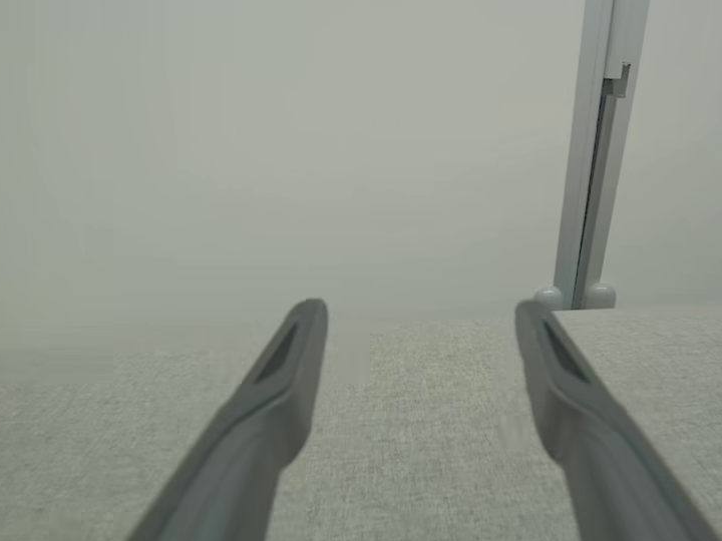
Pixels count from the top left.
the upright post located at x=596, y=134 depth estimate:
53cm
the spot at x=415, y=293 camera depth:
59cm
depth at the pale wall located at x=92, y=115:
53cm
